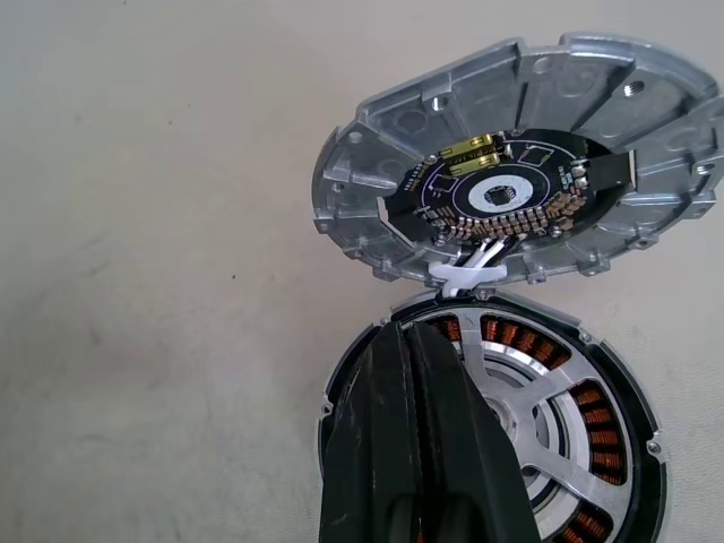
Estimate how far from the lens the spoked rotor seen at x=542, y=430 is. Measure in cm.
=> 11.9 centimeters.
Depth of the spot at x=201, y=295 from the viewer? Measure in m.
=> Around 0.195 meters.
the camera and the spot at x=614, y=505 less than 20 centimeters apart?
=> Yes
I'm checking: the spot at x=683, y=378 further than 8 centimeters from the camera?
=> Yes
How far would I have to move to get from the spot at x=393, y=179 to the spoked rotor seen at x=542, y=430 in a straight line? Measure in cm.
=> Looks like 7.9 centimeters.
